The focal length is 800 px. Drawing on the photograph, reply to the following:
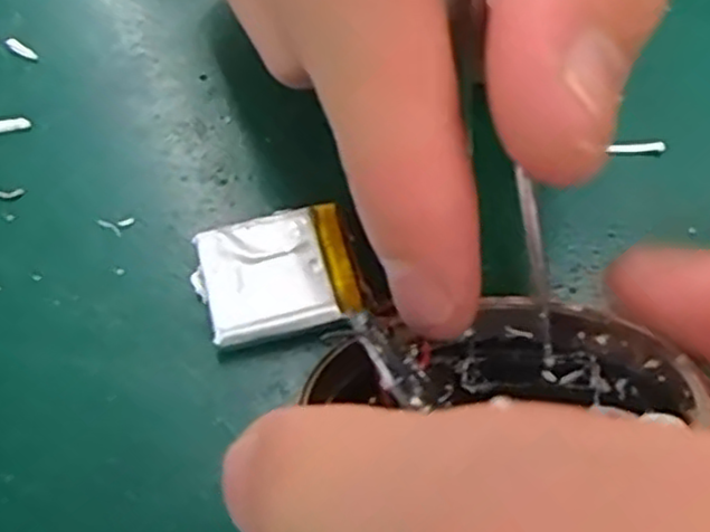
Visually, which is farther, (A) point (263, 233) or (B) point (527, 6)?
(A) point (263, 233)

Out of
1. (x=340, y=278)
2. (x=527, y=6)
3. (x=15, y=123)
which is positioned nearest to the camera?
(x=527, y=6)

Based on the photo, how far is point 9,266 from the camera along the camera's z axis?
0.12 m

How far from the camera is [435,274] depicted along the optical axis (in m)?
0.09

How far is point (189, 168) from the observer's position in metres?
0.13

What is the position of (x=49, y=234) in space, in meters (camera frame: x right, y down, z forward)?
(-0.047, -0.005, 0.121)

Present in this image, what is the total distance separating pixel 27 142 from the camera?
5.18 inches

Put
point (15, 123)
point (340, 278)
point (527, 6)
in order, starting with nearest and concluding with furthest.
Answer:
point (527, 6) < point (340, 278) < point (15, 123)

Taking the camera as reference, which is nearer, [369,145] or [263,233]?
[369,145]

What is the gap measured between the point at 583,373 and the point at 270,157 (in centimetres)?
6.1

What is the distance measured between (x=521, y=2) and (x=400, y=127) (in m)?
0.02

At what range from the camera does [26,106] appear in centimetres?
13.6

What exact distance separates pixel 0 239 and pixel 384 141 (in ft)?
0.22

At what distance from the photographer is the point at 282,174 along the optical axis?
0.423 feet

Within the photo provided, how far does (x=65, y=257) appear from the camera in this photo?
0.12m

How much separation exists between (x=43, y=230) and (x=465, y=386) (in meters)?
0.07

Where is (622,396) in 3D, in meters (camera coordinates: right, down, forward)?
(0.033, 0.016, 0.097)

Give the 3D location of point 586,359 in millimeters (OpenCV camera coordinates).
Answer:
(29, 12, 101)

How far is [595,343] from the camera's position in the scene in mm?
101

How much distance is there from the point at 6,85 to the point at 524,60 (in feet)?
0.32

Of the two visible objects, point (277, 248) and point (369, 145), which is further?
point (277, 248)

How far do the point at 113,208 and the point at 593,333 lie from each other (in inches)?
2.91

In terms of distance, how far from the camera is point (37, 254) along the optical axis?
119 mm
